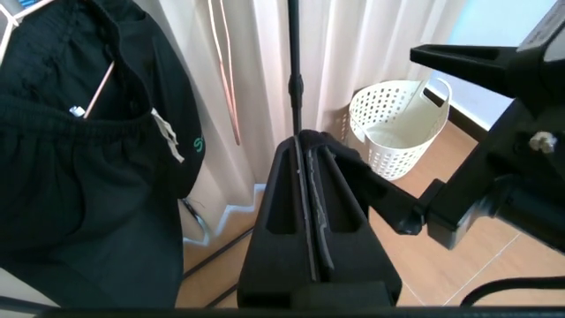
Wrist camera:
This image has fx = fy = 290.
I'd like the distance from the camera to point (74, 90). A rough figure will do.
46 cm.
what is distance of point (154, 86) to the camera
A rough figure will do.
Somewhere near 59 cm.
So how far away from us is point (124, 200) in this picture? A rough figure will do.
Roughly 46 cm from the viewpoint.
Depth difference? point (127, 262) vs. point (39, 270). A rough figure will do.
Point (127, 262) is farther by 8 cm.
